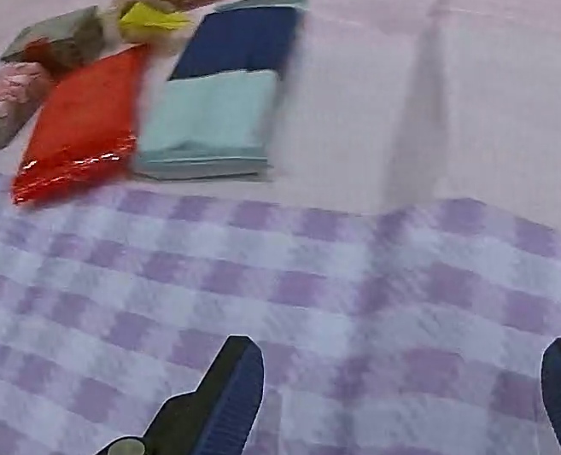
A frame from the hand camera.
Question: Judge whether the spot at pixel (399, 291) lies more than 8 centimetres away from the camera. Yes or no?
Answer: yes

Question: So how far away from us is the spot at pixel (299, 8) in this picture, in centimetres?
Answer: The camera is 26.0 centimetres from the spot at pixel (299, 8).

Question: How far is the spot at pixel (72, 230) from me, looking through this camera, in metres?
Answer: Depth: 0.199 metres.

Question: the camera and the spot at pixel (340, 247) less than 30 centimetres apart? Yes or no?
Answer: yes

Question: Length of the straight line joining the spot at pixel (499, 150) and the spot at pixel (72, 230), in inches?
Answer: I get 6.5 inches.

